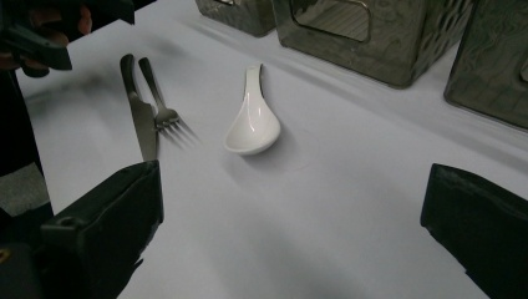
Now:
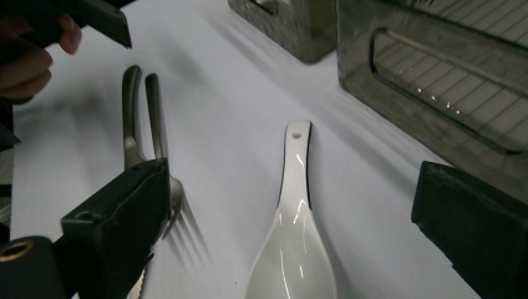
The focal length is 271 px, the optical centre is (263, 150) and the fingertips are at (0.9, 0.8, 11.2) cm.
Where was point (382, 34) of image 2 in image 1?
out of view
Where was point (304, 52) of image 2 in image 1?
[255, 29]
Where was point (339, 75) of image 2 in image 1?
[279, 38]
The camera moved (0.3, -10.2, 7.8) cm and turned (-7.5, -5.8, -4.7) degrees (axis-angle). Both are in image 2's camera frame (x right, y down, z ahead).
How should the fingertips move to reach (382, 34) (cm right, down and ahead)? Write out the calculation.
In image 1: out of view, so can't triangulate
Estimated depth ≈ 12.9 cm
Right of the camera = (x - centre x) * depth / focal length = (382 - 263) * 12.9 / 271 = 5.7 cm
Down from the camera = (y - centre y) * depth / focal length = (34 - 150) * 12.9 / 271 = -5.5 cm
Offset = (right, down, depth) - fingertips = (5.7, -5.5, 12.9) - (0.9, 0.8, 11.2) = (4.8, -6.3, 1.7) cm
Between the fingers? no
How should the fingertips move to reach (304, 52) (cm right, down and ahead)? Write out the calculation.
In image 1: (255, 29)
Lens distortion: small
Without the rotation = (255, 29) rotated by (7.5, 5.8, 4.7) degrees = (295, -16)
Parallax in y = -16 - 52 = -68 px
Pixels from centre = -16 - 150 = -166 px
Depth = (focal length * move down - pixels from centre * move ahead) / parallax = (271 * (-10.2) - (-166) * 7.8) / (-68) = (-2764.2 - (-1294.8)) / (-68) = -1469.4 / (-68) = 21.6 cm
Right of the camera = (x - centre x) * depth / focal length = (304 - 263) * 21.6 / 271 = 3.3 cm
Down from the camera = (y - centre y) * depth / focal length = (52 - 150) * 21.6 / 271 = -7.8 cm
Offset = (right, down, depth) - fingertips = (3.3, -7.8, 21.6) - (0.9, 0.8, 11.2) = (2.4, -8.6, 10.4) cm
Between the fingers? no
